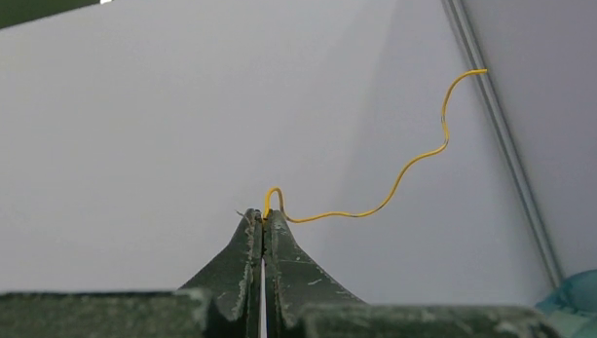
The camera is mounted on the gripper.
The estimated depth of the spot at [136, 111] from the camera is 62.1 cm.
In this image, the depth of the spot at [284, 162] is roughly 73.9 cm.
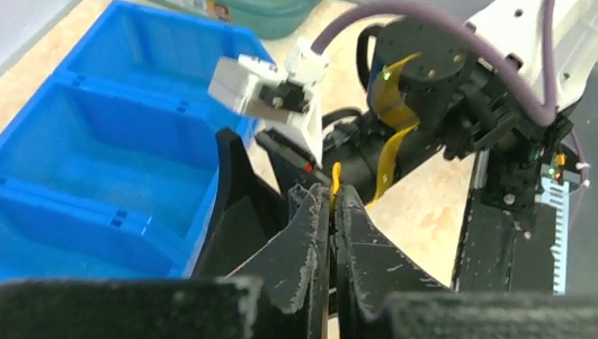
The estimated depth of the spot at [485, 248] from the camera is 61.0 cm.
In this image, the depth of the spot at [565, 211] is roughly 63.7 cm.
